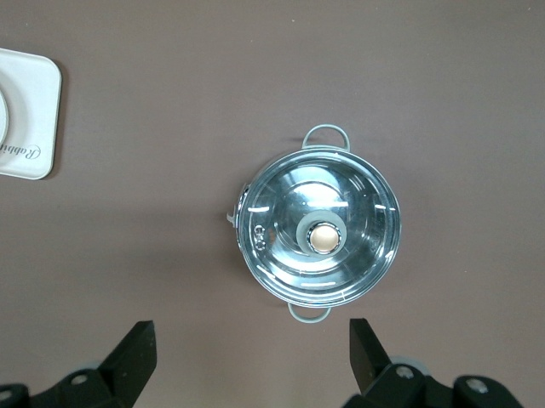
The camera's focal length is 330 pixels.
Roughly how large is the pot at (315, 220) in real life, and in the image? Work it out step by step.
Real size ≈ 24.5 cm
Edge pixels: (256, 278), (381, 175)
Size in pixels = sqrt((381 - 256)^2 + (278 - 175)^2) = 162 px
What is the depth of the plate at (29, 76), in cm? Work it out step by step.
Real size ≈ 22.1 cm
Edge pixels: (30, 54), (30, 178)
Size in pixels = 178 - 54 = 124 px
Distance from the camera = focal length * real size / size in pixels = 330 * 22.1 / 124 = 58.8 cm
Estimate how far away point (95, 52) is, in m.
0.58
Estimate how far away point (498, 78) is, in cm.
58.4
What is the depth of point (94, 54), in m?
0.58
